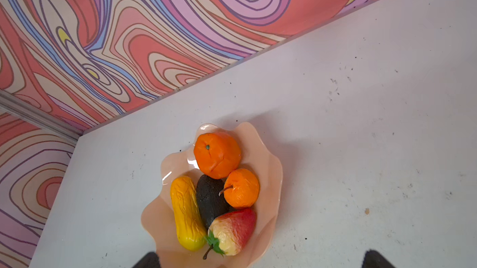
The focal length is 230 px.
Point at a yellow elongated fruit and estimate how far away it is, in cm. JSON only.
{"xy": [190, 230], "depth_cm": 34.6}
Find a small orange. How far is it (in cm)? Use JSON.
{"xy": [217, 152], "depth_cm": 35.1}
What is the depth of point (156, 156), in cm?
54.9
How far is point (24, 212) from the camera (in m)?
0.63
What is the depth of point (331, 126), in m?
0.39
